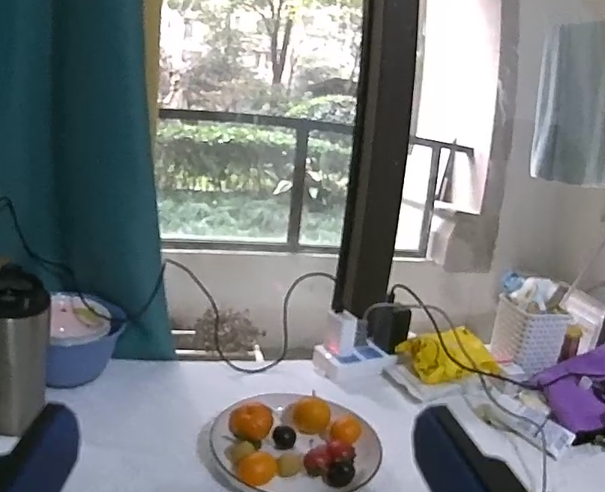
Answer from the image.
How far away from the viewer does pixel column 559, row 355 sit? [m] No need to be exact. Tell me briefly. About 0.65 m.
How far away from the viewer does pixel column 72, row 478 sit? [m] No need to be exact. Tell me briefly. About 0.35 m.
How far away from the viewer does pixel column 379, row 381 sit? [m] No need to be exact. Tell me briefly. About 0.63 m.
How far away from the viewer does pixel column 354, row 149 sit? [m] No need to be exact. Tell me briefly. About 0.73 m.
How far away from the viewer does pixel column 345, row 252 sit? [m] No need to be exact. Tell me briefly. About 0.75 m.
